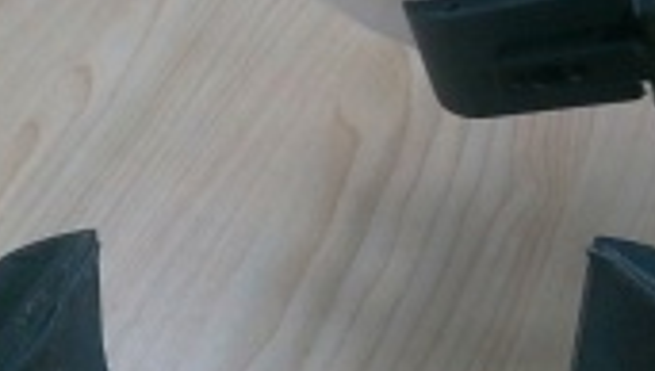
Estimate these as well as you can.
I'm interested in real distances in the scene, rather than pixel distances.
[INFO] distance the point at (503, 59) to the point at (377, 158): 13.7 cm
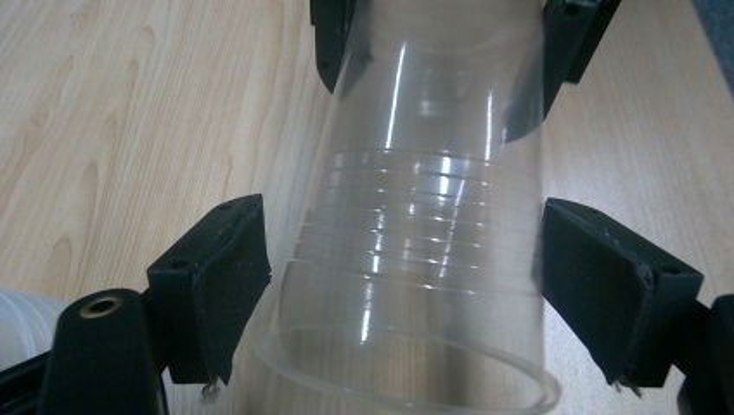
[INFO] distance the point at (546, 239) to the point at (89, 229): 23.4 cm
